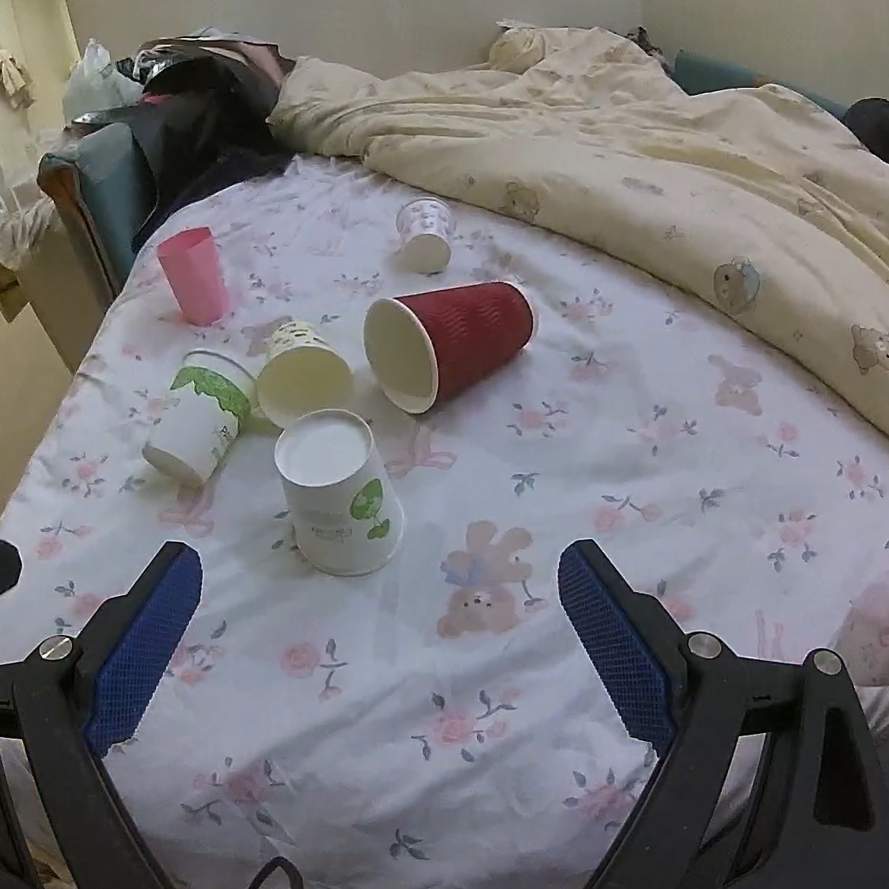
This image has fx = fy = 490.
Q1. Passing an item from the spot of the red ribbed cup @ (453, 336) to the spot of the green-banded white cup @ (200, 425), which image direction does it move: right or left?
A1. left

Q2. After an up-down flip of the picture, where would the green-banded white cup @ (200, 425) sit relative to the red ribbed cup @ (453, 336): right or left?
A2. left

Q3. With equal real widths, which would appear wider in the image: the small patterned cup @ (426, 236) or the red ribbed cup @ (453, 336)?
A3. the red ribbed cup

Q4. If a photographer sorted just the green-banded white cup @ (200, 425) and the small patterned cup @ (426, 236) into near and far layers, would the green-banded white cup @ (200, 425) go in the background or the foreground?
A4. the foreground

